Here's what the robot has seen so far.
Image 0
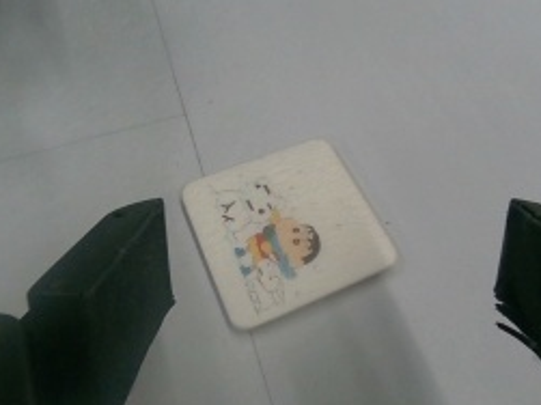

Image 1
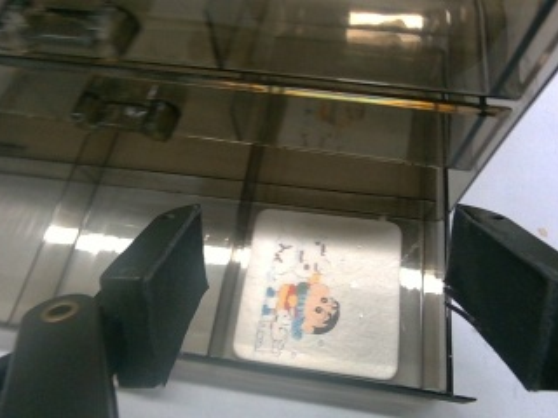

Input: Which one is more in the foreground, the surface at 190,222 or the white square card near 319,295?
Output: surface at 190,222
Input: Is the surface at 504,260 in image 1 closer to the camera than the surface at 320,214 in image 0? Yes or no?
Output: Yes.
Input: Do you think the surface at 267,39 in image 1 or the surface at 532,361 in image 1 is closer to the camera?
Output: surface at 532,361 in image 1
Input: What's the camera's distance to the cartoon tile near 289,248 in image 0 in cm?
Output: 15.2
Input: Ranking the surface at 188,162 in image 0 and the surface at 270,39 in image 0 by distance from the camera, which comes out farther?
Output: surface at 270,39 in image 0
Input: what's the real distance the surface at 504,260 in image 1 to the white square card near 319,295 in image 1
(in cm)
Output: 8.3
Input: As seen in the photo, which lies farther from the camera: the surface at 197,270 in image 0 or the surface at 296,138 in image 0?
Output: surface at 296,138 in image 0
